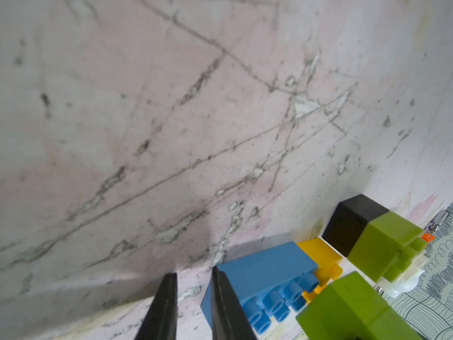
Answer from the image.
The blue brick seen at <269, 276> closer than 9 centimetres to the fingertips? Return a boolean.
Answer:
true
